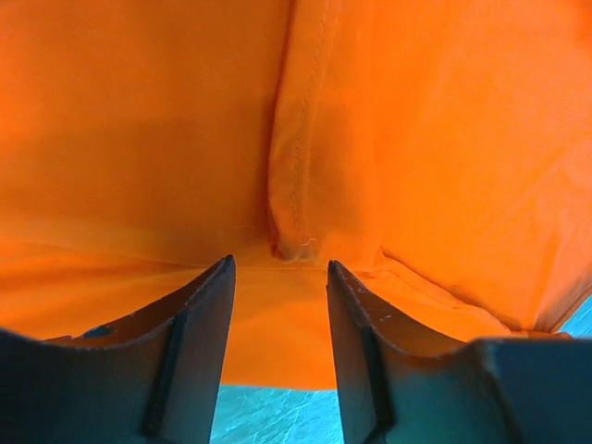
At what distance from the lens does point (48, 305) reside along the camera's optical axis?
0.134 m

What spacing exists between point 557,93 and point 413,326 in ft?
0.710

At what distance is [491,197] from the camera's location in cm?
23.9

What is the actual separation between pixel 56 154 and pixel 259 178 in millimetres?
72

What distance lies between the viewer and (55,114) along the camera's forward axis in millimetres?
109

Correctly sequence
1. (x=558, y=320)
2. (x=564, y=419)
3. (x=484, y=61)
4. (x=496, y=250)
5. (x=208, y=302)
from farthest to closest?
(x=558, y=320) > (x=496, y=250) > (x=484, y=61) > (x=208, y=302) > (x=564, y=419)

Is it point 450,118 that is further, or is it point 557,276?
point 557,276

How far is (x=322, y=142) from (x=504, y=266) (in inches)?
9.10

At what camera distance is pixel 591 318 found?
49.8cm

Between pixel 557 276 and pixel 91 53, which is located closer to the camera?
pixel 91 53

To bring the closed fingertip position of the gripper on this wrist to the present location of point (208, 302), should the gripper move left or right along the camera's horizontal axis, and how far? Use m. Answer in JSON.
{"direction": "left", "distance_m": 0.019}

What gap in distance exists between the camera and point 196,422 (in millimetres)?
95

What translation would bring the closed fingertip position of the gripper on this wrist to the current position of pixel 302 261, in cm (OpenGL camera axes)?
(0.9, 0.0, -2.1)

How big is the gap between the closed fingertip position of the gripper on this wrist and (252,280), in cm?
3.3

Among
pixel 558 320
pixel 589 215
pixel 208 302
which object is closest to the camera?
pixel 208 302

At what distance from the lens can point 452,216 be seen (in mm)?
230

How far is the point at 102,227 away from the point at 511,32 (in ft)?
0.678

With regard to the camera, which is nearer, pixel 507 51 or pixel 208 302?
pixel 208 302

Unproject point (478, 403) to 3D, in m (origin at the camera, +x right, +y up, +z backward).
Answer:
(0.018, -0.017, -0.034)

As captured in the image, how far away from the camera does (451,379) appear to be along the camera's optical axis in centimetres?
4.0

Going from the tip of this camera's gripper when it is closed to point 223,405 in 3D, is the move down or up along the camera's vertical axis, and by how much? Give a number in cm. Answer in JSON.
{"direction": "down", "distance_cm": 9.5}

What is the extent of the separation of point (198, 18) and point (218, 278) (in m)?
0.084

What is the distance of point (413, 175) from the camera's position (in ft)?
0.637

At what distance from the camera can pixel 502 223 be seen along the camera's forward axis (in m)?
0.264

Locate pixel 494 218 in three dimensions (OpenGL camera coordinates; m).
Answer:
(0.141, 0.004, -0.255)

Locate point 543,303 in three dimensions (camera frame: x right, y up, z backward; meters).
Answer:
(0.268, -0.086, -0.386)

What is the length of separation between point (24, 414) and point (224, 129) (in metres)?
0.111
